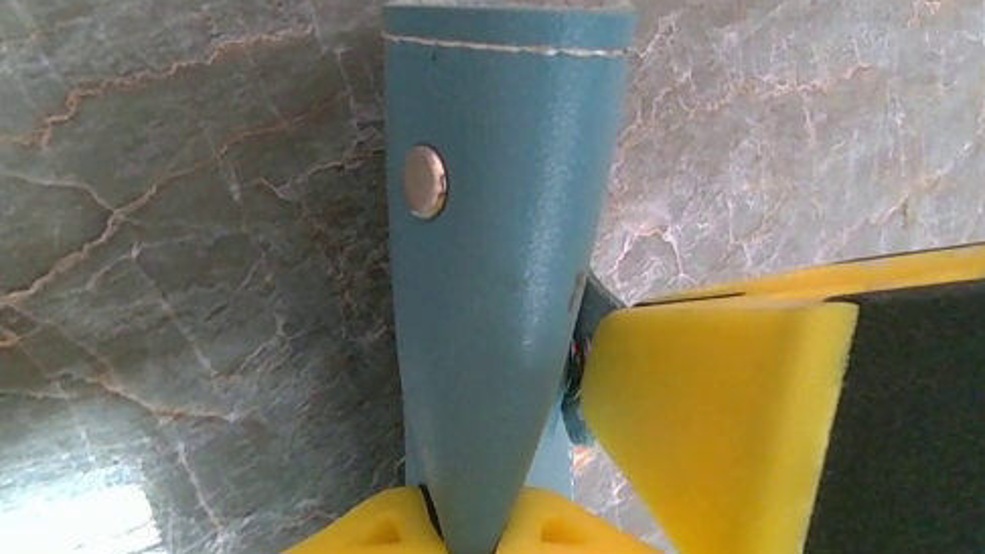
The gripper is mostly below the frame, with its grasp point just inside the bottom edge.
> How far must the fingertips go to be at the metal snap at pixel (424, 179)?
0.047 m.
